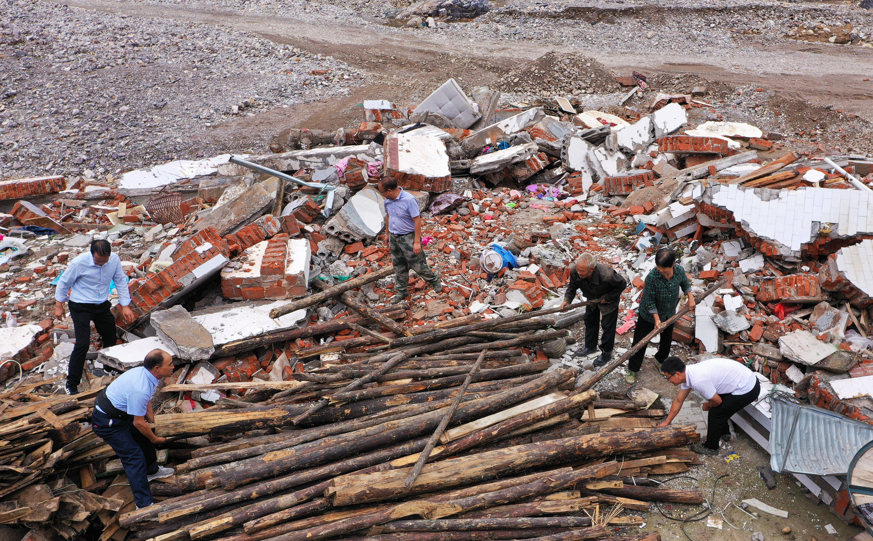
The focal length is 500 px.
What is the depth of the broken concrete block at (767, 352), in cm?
557.4
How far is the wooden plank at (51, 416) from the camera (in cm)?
459.8
